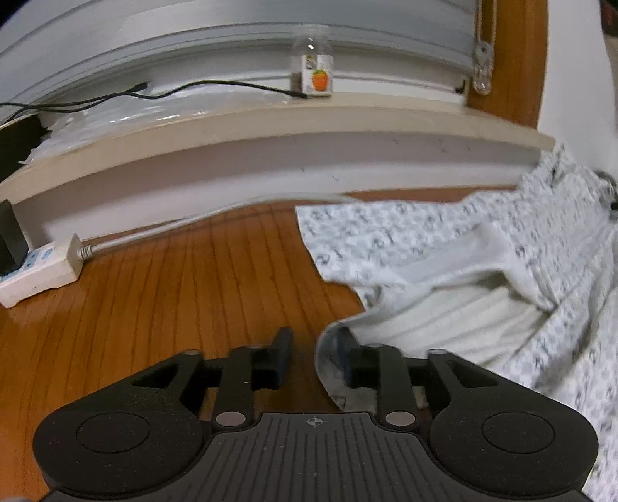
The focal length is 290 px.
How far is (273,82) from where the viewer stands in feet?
1.001

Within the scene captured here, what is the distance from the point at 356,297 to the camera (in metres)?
0.207

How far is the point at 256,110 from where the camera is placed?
0.710ft

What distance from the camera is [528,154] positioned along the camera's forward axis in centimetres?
38.7

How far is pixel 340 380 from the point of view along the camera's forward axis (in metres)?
0.148

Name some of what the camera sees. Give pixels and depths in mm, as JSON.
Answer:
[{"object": "white patterned garment", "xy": [443, 248], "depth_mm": 226}, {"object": "wooden table", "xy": [174, 294], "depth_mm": 205}]

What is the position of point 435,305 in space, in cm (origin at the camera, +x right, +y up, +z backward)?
(8.3, -2.8, -18.5)

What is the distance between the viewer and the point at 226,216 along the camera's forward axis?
29.4 centimetres

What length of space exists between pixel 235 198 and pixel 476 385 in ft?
0.940

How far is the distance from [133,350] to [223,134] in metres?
0.184

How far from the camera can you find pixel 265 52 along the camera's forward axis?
0.913 ft

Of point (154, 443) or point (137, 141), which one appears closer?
point (154, 443)

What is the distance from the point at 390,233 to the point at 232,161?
0.567 feet

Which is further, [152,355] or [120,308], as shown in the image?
[120,308]

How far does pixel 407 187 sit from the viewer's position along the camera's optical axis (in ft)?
1.181

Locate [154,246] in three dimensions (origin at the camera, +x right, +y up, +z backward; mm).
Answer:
(-156, 18, -252)

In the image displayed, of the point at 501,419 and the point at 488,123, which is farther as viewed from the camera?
the point at 488,123

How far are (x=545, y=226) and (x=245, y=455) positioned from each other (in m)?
0.389
